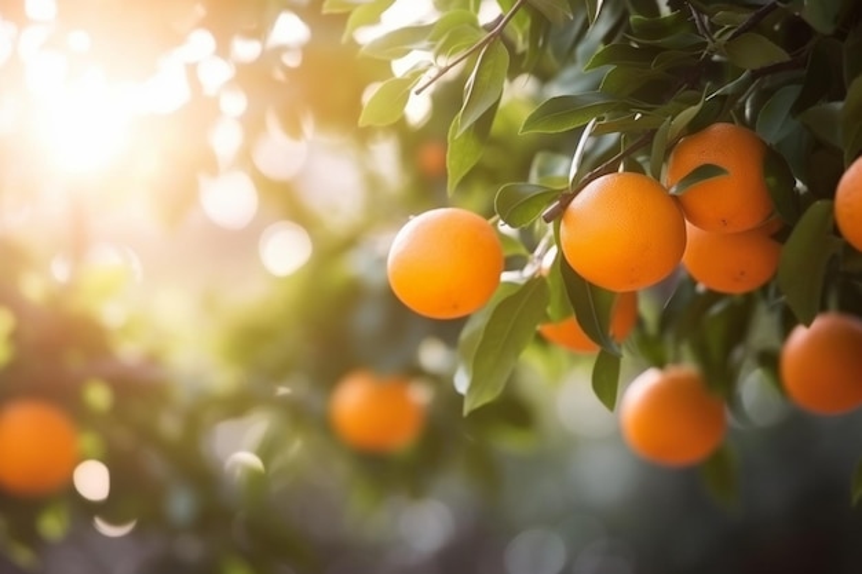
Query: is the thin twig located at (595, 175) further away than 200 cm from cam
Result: no
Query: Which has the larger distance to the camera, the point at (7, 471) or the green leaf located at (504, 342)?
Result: the point at (7, 471)
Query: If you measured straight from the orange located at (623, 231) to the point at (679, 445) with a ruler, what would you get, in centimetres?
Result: 45.6 cm
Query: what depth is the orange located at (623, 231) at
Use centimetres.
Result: 86.9 cm
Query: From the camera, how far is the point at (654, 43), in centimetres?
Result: 91.3 cm
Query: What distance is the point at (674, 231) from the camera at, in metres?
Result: 0.883 m
